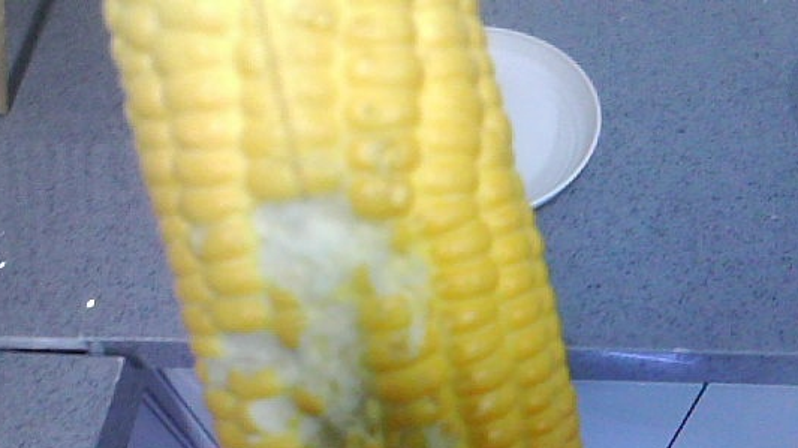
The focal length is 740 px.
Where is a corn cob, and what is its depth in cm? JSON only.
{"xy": [352, 240], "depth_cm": 8.9}
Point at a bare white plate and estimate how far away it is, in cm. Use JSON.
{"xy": [553, 104], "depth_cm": 57.0}
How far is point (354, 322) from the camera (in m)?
0.09
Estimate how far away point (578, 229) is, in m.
0.52
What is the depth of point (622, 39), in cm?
62.5
